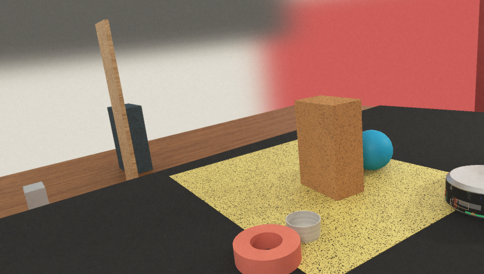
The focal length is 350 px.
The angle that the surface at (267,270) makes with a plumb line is 0°.
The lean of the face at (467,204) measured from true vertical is 0°.
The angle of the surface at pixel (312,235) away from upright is 4°.
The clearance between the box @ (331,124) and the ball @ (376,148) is 40 mm.
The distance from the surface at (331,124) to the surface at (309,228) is 135 mm.
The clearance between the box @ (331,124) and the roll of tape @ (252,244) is 113 mm.
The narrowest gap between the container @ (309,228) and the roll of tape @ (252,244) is 5 mm.
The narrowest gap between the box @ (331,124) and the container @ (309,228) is 71 mm.
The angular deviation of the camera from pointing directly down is 76°.
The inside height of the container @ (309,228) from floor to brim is 15 mm.
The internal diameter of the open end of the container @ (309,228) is 35 mm.
